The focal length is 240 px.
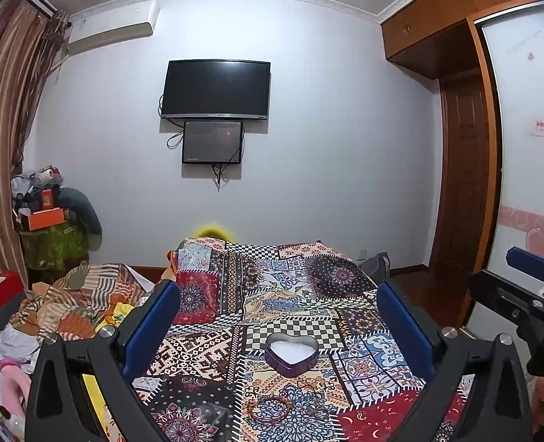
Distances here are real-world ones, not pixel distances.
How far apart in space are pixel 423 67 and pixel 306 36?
1.14 m

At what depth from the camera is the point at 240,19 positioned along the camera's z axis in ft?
4.25

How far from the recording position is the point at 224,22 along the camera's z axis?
4.208 ft

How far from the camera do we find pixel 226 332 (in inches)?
17.84

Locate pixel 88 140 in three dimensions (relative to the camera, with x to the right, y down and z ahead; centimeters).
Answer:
(-138.4, -58.8, 128.2)

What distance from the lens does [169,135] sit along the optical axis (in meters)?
1.42

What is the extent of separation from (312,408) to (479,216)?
6.434 feet

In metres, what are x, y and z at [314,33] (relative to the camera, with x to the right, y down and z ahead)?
(0.331, -1.500, 1.410)

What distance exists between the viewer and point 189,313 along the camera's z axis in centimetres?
65.9

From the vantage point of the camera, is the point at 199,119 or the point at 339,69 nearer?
the point at 199,119

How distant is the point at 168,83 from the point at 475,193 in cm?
248.0

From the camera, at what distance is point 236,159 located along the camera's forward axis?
1.48m

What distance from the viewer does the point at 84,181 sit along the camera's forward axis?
4.382 ft

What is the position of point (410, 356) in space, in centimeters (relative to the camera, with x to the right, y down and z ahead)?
(5.6, 5.6, 7.1)

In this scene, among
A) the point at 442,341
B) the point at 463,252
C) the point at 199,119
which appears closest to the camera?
the point at 442,341

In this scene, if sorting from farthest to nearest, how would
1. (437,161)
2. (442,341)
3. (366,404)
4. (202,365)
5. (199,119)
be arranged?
(437,161) → (199,119) → (202,365) → (366,404) → (442,341)

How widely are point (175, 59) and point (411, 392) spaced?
1998mm

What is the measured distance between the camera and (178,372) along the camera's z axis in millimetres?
326

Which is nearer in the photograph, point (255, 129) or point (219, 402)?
point (219, 402)

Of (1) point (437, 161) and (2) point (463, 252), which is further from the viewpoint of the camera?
(1) point (437, 161)

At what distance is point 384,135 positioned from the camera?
66.56 inches

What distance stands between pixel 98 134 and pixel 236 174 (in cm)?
112.7

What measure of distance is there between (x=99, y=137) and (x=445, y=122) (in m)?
2.96
